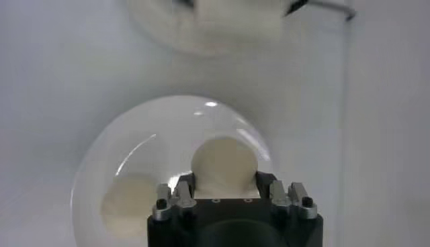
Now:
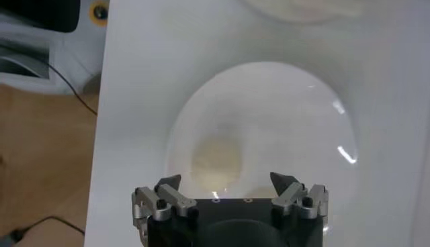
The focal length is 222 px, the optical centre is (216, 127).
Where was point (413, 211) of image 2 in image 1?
[336, 224]
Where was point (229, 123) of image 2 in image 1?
[143, 160]
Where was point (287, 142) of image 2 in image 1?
hidden
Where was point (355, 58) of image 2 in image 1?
[269, 85]
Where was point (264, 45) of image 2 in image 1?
[176, 78]
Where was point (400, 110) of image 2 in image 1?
[315, 131]
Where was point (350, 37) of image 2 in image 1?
[262, 67]
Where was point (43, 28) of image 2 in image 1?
out of view
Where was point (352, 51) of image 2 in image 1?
[265, 79]
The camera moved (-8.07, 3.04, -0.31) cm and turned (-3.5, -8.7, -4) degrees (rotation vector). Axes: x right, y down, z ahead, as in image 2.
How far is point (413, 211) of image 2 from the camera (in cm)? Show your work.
In image 1: (336, 224)
Lens distortion: small
Without the rotation = (336, 224) rotated by (3.5, 8.7, 4) degrees = (372, 227)
Parallax in x = 372 - 413 = -41 px
Pixels from centre = 372 - 216 = 156 px
Depth = (focal length × move right - pixels from centre × move ahead) / parallax = (222 × (-8.07) - 156 × (-0.31)) / (-41) = (-1791.54 - (-48.36)) / (-41) = -1743.18 / (-41) = 42.5 cm
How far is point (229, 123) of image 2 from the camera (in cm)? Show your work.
In image 1: (143, 160)
Lens distortion: small
Without the rotation = (143, 160) rotated by (3.5, 8.7, 4) degrees = (178, 141)
Parallax in x = 178 - 229 = -51 px
Pixels from centre = 178 - 216 = -38 px
Depth = (focal length × move right - pixels from centre × move ahead) / parallax = (222 × (-8.07) - (-38) × (-0.31)) / (-51) = (-1791.54 - 11.78) / (-51) = -1803.32 / (-51) = 35.4 cm
